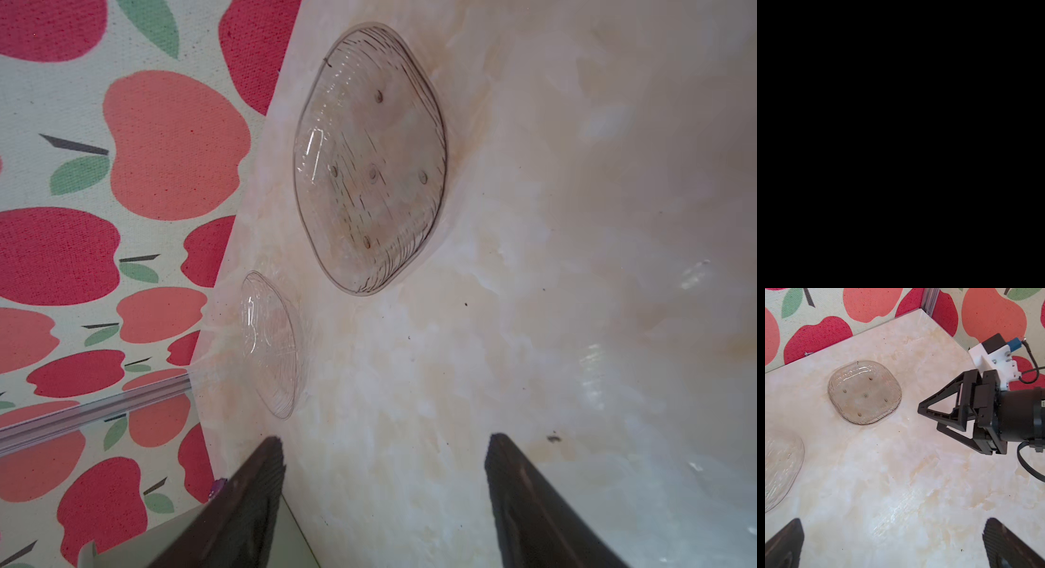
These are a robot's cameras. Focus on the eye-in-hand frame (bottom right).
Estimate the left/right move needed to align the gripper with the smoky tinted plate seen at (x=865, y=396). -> 0.059 m left
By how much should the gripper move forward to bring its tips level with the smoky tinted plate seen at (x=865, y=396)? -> 0.326 m
